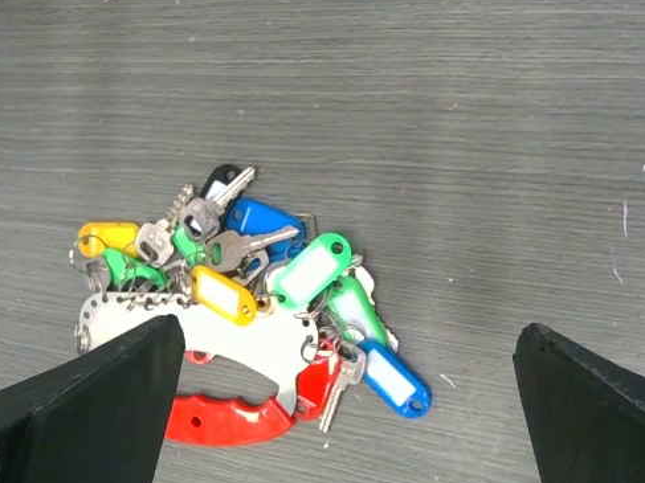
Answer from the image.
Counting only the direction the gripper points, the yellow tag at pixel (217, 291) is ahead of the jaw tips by 9.9 centimeters.
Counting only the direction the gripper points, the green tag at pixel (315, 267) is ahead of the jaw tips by 10.5 centimeters.
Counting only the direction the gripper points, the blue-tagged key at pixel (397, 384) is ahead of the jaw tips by 5.8 centimeters.
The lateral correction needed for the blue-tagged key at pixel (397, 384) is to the right.
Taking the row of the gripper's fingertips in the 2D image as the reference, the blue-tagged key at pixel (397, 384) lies below it.
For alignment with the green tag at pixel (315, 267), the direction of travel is left.
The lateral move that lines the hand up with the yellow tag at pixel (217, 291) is 6.9 centimeters to the left.
